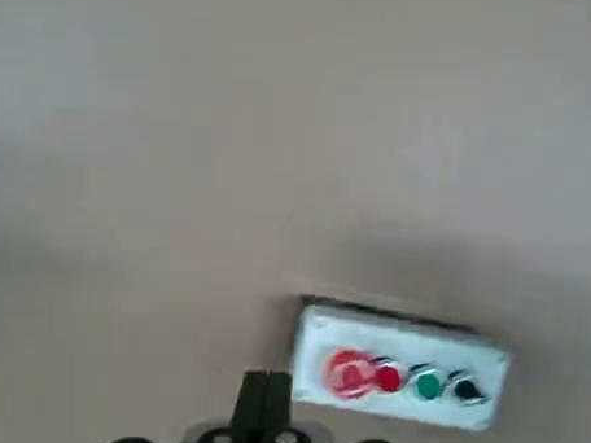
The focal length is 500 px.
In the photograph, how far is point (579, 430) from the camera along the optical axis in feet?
1.601

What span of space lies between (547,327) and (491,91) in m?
0.226

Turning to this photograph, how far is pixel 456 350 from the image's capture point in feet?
1.334

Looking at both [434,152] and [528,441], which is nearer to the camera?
[434,152]

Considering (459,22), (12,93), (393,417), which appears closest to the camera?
(12,93)

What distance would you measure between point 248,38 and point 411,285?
25.3 centimetres

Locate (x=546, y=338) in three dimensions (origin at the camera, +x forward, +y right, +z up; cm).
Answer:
(47.1, 23.8, -11.1)

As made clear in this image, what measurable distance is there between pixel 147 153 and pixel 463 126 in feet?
0.880

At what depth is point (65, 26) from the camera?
0.393 meters

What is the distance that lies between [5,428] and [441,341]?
38.1cm

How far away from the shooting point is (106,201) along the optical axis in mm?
414

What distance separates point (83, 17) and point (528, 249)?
425 millimetres

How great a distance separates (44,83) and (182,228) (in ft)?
0.511

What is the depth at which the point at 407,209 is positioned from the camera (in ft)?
1.444

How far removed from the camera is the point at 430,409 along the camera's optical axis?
402 mm

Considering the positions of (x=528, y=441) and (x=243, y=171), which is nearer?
(x=243, y=171)

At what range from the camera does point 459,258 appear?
451 millimetres

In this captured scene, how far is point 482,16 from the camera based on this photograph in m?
0.424

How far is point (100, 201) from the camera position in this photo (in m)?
0.413

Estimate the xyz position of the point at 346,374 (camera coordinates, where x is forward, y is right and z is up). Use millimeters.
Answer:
(373, 38, -115)

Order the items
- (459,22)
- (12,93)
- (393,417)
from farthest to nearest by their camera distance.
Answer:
(393,417) → (459,22) → (12,93)

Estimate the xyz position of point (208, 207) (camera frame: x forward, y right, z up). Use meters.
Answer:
(0.423, -0.073, 0.011)

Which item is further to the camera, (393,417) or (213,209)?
(393,417)
